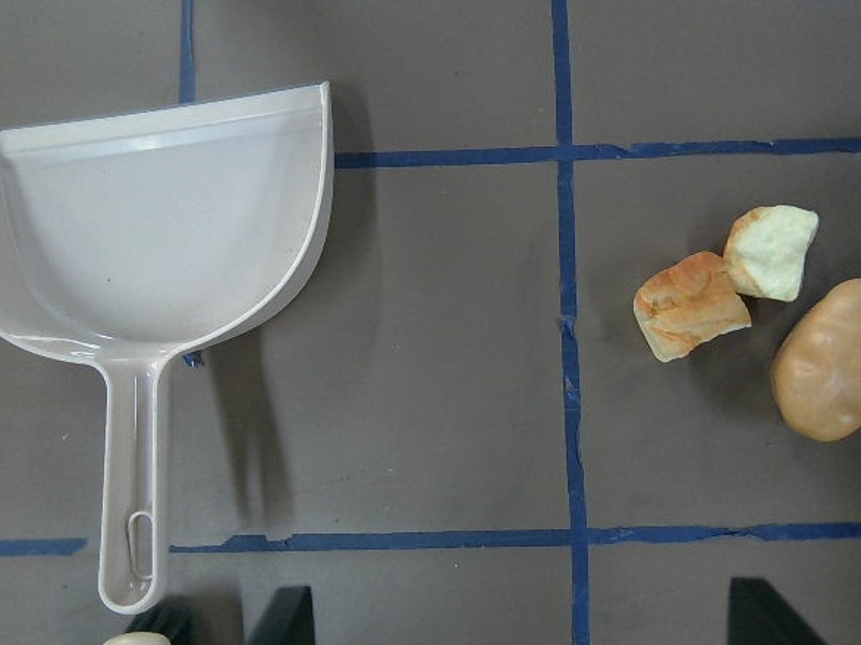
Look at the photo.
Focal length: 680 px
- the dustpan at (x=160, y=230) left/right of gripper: left
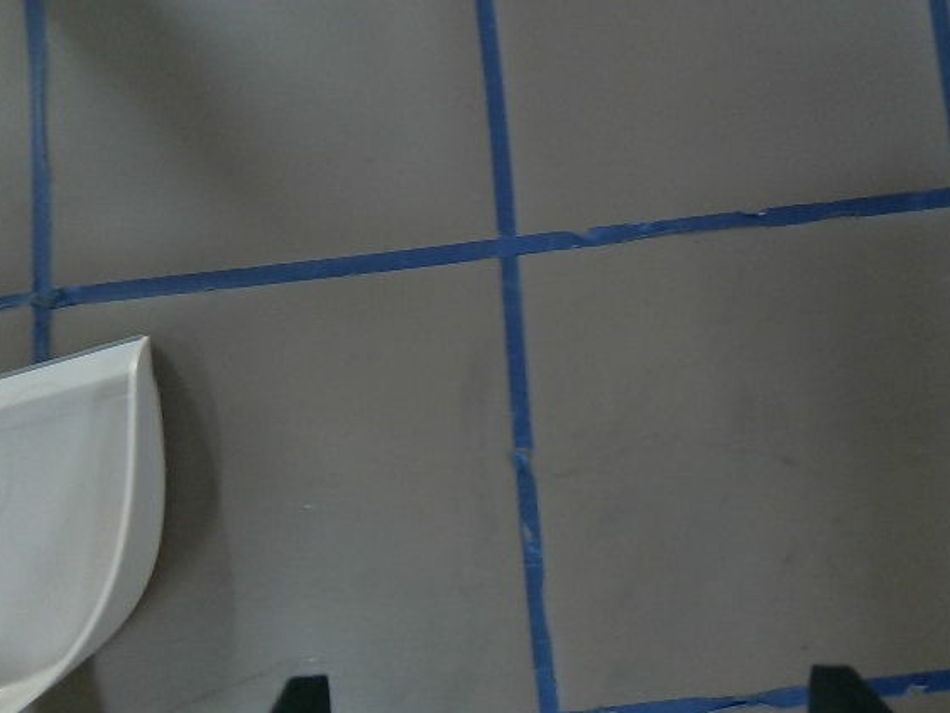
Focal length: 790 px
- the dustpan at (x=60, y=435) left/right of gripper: left
